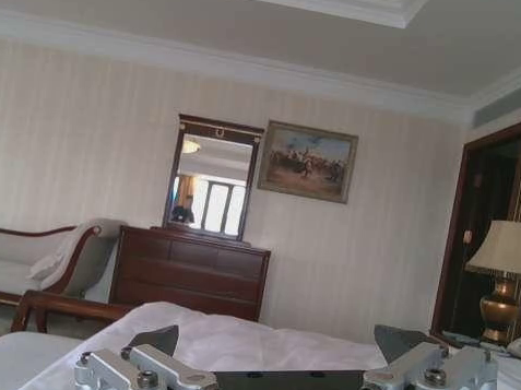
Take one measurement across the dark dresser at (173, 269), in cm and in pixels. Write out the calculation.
Actual span ≈ 110.8 cm
Opposite edges: (116, 263), (264, 281)
Span in the image = √((264 - 116)² + (281 - 263)²) = 149 px
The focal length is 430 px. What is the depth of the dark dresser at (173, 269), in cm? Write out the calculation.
Depth = focal length · actual span / span in the image = 430 · 110.8 / 149 = 319.8 cm
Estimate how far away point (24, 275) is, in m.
3.011
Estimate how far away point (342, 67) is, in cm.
353.6
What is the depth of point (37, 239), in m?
3.530
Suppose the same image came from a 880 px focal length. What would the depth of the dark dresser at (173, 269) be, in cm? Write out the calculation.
Depth = focal length · actual span / span in the image = 880 · 110.8 / 149 = 654.4 cm
